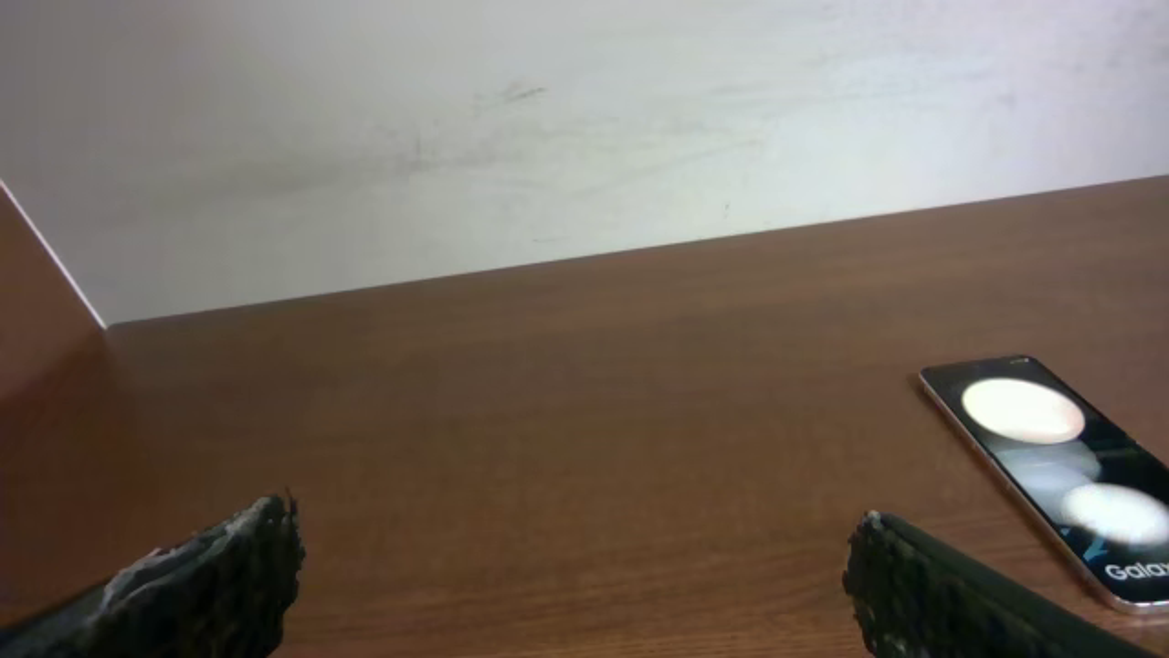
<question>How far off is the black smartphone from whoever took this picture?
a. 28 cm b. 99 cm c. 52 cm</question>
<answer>a. 28 cm</answer>
